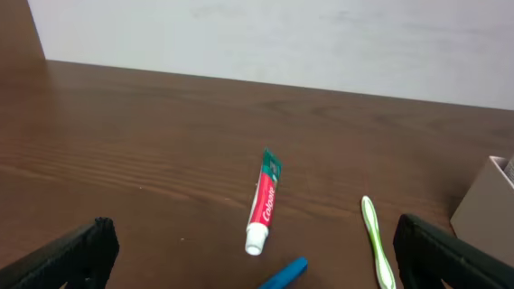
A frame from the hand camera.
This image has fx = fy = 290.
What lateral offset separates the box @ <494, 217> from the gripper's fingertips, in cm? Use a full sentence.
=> The sideways correction needed to align the end effector with the box is 21.2 centimetres right.
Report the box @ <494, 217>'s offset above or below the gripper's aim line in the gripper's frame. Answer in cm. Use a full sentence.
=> For the arm to point straight at the box @ <494, 217>, its up/down shift in the gripper's frame is 10.8 centimetres down.
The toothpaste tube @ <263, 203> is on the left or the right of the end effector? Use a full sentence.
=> To bring the tool in line with the toothpaste tube @ <263, 203>, nudge it right.
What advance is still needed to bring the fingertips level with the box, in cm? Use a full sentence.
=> The approach depth from the fingertips to the box is about 12.1 centimetres.
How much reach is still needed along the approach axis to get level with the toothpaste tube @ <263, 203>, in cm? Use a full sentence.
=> Along where the gripper points, the separation between its tips and the toothpaste tube @ <263, 203> is 16.8 centimetres.
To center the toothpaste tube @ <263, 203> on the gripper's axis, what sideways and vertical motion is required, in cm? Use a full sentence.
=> The sideways and vertical offset from the gripper's axis to the toothpaste tube @ <263, 203> is 1.5 centimetres right and 13.3 centimetres down.
